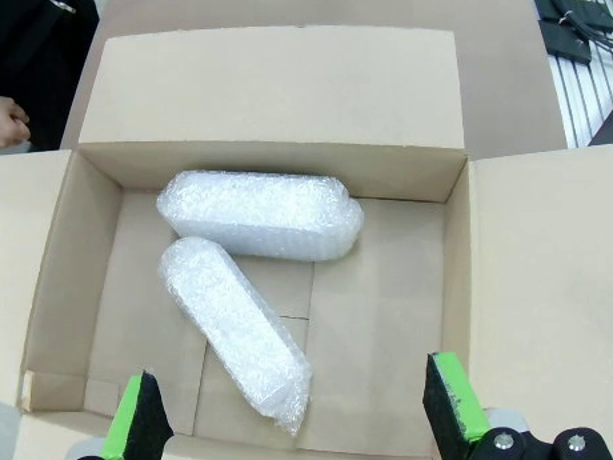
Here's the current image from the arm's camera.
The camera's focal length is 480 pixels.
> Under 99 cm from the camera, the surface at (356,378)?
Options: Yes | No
Yes
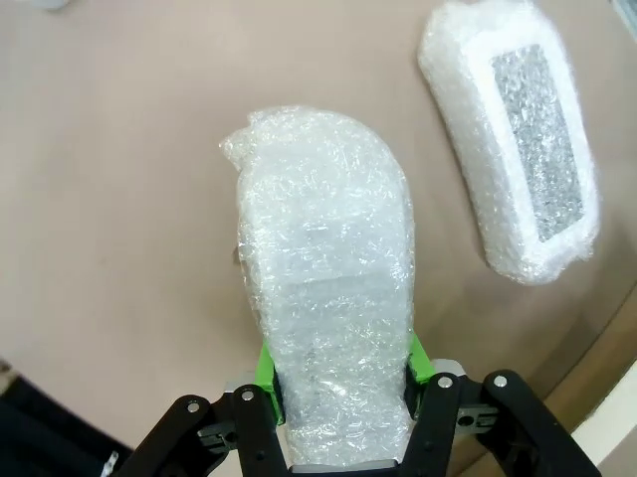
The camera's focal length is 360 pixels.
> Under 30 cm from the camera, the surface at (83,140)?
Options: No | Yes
Yes
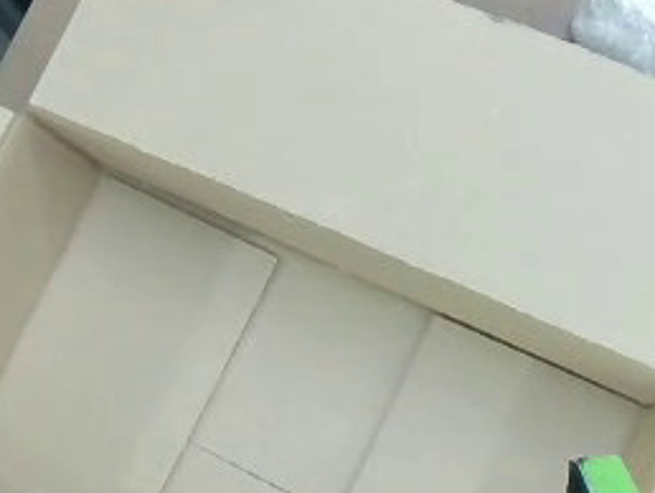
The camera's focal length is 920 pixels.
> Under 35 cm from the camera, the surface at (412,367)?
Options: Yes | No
No
